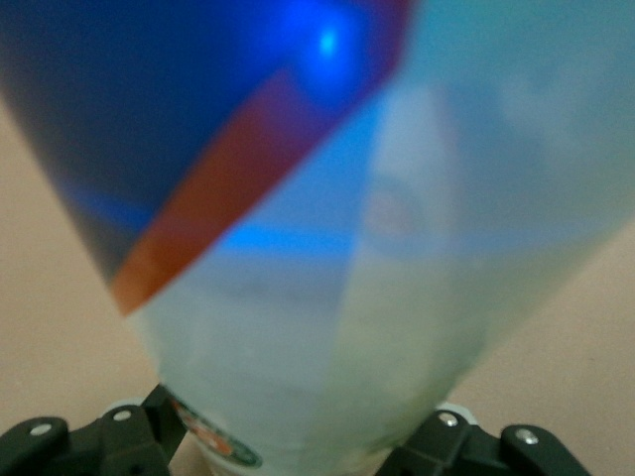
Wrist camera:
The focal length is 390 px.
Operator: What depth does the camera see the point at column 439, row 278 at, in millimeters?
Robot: That's 151 millimeters.
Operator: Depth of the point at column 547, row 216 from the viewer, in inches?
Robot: Looks like 7.3 inches.
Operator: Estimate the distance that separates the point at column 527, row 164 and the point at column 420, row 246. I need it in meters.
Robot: 0.061 meters
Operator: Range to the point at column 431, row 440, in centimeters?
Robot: 10.4 centimeters or so.
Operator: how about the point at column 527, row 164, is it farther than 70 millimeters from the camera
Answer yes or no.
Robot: Yes
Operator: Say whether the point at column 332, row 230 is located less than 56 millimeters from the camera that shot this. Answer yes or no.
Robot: No
